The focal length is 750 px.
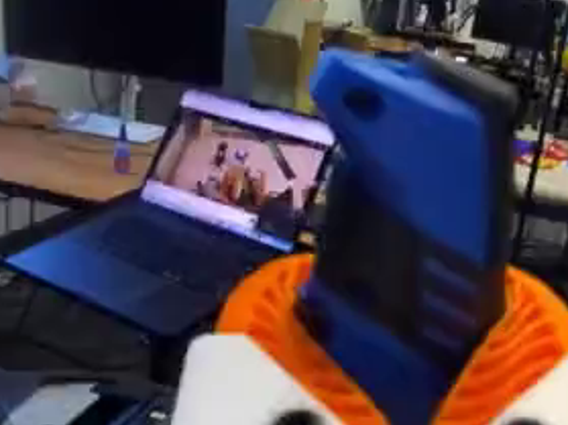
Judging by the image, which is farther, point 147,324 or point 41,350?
point 41,350

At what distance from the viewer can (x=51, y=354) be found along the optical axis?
2.413m

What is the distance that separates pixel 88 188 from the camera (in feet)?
5.453

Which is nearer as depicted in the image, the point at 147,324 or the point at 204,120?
the point at 147,324

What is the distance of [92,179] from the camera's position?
170.8 cm

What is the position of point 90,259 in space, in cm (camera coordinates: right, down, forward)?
(-25.6, 6.4, 105.6)

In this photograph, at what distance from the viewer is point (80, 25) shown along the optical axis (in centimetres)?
194.0

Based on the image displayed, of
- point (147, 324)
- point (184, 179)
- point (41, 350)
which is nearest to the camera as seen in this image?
point (147, 324)

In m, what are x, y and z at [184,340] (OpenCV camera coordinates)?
(-0.114, 0.151, 0.899)

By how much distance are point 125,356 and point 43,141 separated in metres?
0.809

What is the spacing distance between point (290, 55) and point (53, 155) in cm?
90.7

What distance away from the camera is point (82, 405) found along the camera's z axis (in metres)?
0.402

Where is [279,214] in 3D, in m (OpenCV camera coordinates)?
(-0.004, 0.003, 1.092)

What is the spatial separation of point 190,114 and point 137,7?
2.504 feet

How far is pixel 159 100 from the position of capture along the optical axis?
2.276 m

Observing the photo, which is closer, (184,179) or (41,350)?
(184,179)

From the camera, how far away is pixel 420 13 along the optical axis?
5309 mm

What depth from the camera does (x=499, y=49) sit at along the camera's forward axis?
4.982m

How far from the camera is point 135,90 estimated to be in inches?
84.60

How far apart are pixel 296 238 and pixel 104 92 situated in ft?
4.988

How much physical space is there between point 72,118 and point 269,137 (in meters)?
1.101

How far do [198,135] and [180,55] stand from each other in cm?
72.9

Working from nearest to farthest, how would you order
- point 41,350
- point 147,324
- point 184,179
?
point 147,324 < point 184,179 < point 41,350
